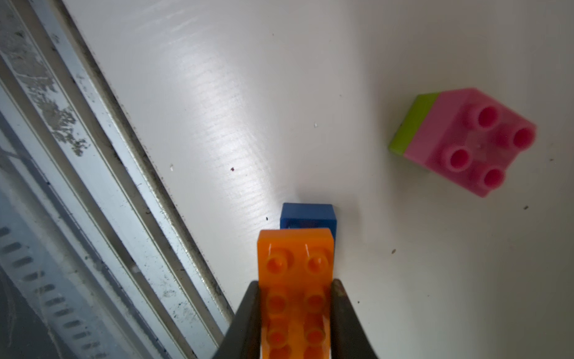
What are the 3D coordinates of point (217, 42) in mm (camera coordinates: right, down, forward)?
(-37, -68, 111)

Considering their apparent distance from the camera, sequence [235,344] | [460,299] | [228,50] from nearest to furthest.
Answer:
[235,344] < [228,50] < [460,299]

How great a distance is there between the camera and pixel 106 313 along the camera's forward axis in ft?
0.520

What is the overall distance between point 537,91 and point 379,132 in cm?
9.3

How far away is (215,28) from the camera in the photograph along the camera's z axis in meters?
0.109

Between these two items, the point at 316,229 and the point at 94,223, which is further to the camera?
the point at 94,223

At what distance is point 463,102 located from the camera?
0.268 feet

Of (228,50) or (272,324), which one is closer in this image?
(272,324)

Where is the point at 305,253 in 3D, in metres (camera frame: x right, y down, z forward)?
(0.008, 0.029, 0.088)

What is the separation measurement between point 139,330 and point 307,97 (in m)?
0.203

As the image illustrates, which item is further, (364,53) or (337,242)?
(337,242)

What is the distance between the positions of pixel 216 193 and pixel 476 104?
0.451ft

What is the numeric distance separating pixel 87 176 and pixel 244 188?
0.317ft

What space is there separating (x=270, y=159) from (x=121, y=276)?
0.136 metres

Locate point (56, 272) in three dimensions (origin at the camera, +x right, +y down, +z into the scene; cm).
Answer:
(-15.9, 6.0, 14.8)

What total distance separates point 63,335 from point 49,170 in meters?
0.122

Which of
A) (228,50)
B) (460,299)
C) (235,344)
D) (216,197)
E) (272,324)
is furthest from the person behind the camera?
(460,299)

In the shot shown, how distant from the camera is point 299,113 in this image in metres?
0.121

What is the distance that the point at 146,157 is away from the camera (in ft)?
0.433

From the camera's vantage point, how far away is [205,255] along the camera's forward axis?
0.148 m

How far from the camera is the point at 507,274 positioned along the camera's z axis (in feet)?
0.496

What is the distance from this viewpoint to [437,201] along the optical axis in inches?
5.33

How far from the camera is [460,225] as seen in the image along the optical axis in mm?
140
